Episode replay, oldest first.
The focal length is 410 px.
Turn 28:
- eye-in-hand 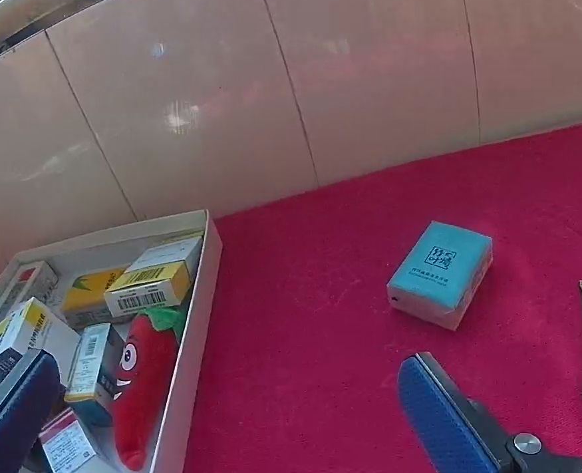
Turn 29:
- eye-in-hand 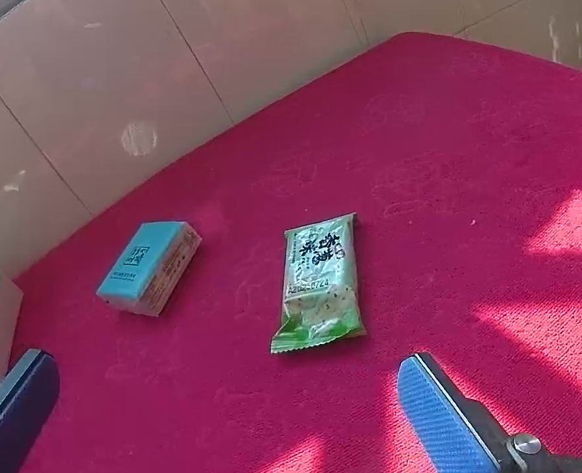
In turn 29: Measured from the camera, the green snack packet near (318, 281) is 9.0 inches away.
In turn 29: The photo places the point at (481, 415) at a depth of 3.2 inches.
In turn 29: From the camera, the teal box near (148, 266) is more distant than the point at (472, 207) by 1.5 inches.
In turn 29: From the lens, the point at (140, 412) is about 8.7 inches away.
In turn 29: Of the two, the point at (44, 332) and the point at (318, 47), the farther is the point at (318, 47).
